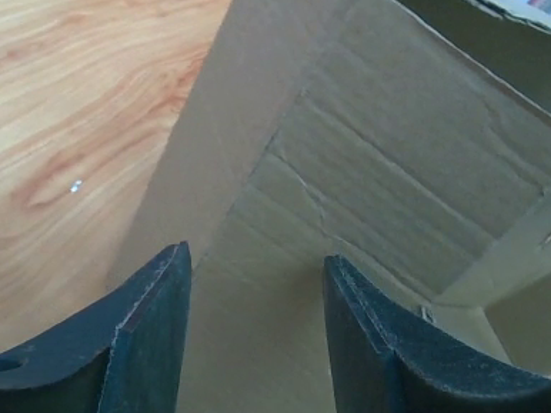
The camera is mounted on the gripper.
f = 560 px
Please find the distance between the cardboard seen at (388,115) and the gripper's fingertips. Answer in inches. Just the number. 2.0
